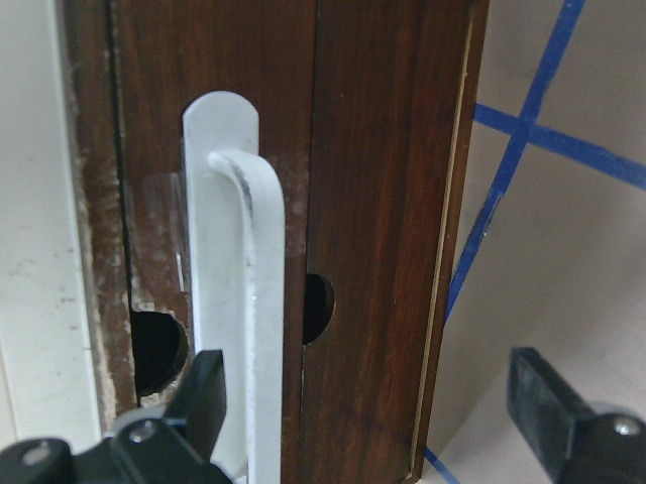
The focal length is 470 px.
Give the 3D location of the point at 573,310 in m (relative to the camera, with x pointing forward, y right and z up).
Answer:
(0.243, 0.125, -0.036)

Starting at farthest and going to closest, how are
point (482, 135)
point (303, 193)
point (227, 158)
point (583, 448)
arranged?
1. point (482, 135)
2. point (303, 193)
3. point (227, 158)
4. point (583, 448)

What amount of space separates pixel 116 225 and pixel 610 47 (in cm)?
22.0

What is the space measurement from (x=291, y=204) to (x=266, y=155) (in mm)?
25

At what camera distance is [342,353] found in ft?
0.839

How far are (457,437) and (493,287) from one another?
11.3 cm

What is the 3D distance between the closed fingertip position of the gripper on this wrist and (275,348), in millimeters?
37

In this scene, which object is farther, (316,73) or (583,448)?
(316,73)

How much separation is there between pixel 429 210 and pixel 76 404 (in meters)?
0.193

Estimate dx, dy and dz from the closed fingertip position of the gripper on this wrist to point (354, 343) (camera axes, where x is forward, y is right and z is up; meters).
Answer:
(0.100, 0.002, -0.018)

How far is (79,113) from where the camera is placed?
147 millimetres

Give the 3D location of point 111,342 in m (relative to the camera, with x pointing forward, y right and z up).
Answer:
(0.172, -0.080, -0.037)

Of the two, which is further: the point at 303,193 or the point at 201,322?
the point at 303,193

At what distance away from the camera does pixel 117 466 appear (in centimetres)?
9.0

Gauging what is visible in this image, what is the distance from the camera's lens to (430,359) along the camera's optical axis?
0.308 meters

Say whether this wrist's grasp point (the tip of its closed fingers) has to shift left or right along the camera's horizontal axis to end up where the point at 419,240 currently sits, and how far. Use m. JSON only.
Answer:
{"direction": "right", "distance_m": 0.039}

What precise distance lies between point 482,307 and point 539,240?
2.21 inches

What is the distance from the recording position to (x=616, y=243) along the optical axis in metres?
0.222

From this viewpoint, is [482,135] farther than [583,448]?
Yes

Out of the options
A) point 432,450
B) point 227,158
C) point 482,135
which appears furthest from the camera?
point 432,450

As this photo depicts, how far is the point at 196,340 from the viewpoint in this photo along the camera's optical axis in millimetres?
192

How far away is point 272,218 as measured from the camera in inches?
6.31

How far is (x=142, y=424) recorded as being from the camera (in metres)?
0.099

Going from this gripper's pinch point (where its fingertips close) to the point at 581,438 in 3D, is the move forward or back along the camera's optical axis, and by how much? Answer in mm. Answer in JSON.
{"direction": "back", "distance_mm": 59}

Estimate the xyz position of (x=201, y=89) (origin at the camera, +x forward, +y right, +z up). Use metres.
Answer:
(0.168, -0.046, 0.054)

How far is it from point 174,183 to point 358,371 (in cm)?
15.5

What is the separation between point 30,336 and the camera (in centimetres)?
16.2
